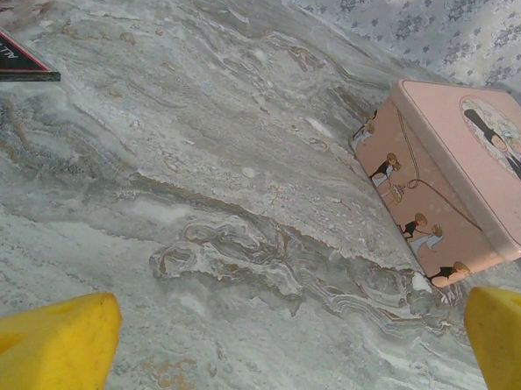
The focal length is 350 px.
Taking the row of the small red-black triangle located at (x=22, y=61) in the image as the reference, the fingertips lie below it.
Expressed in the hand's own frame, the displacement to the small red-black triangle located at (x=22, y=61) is 7 inches to the left, 2 inches up and 7 inches forward.
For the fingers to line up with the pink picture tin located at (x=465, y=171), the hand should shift 6 inches to the right.
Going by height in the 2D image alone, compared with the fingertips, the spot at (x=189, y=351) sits lower.
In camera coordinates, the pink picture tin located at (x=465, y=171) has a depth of 11 inches.
